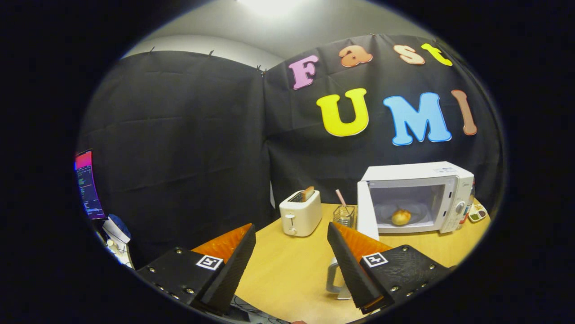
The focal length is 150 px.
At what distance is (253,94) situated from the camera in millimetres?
976

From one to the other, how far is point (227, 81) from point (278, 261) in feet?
3.95

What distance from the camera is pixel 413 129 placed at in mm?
535

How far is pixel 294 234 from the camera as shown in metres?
0.52

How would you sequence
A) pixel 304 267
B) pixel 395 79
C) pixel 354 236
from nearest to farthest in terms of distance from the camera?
pixel 354 236 → pixel 304 267 → pixel 395 79

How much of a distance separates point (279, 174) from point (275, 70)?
1.03m

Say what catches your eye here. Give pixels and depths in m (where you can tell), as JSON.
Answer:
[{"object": "table", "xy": [288, 266], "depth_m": 0.357}, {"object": "microwave", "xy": [418, 173]}]

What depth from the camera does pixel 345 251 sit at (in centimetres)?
8.8

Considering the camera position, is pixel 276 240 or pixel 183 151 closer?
pixel 276 240

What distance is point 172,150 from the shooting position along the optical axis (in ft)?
1.83

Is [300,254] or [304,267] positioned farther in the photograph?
[300,254]

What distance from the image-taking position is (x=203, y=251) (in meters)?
0.08

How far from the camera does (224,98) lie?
31.21 inches

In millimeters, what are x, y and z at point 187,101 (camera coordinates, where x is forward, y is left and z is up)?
(599, 595, 436)

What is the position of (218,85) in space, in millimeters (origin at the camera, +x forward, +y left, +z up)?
(747, 488, 631)

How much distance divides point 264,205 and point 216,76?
1110 millimetres

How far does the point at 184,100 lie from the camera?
58.4 cm

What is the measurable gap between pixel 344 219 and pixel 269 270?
0.35 meters
